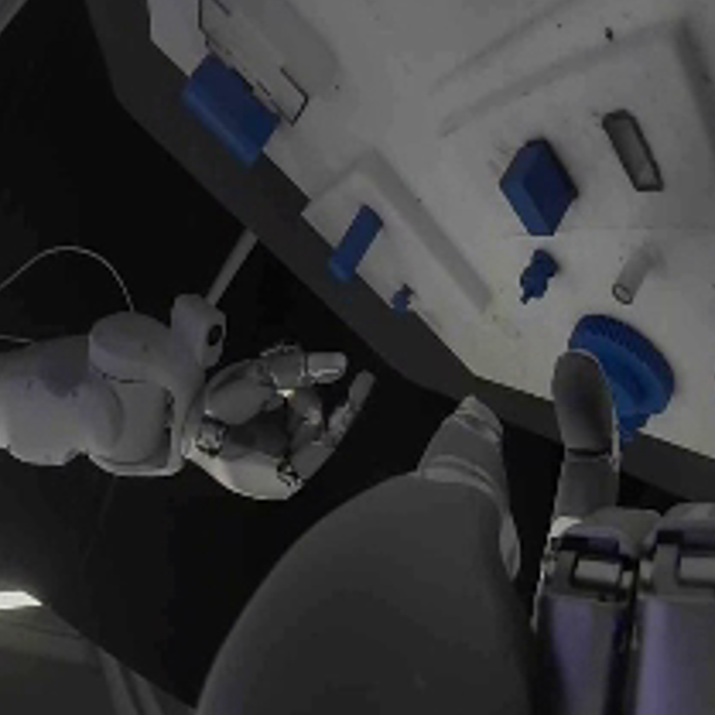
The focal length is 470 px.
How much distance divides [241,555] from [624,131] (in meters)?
1.38

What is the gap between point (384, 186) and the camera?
0.860ft

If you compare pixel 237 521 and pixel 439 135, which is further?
pixel 237 521

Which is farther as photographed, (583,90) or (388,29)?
(388,29)

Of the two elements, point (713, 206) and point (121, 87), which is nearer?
point (713, 206)

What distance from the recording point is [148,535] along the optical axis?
1249 millimetres

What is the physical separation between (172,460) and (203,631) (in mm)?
1125

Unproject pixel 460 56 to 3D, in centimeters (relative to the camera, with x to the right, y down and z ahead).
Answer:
(2.9, -8.2, 14.6)

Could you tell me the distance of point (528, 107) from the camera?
13.9cm

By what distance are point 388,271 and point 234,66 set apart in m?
0.16

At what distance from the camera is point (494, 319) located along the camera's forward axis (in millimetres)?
320

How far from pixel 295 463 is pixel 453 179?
0.764ft

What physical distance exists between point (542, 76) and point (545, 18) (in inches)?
0.65

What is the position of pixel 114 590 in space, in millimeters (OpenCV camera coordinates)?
(-745, 499, 1254)

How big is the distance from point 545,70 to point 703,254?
0.07 metres

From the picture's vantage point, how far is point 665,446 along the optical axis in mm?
270

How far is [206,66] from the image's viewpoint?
11.03 inches

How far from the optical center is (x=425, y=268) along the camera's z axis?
0.978ft

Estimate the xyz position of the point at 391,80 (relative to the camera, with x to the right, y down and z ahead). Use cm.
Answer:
(1.0, -9.7, 19.8)

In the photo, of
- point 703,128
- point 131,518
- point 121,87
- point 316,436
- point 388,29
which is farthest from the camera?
point 131,518

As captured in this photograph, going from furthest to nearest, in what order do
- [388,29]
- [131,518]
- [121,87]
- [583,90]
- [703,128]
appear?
[131,518] > [121,87] > [388,29] > [583,90] > [703,128]

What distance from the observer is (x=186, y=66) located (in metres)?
0.34

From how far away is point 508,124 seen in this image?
0.15m
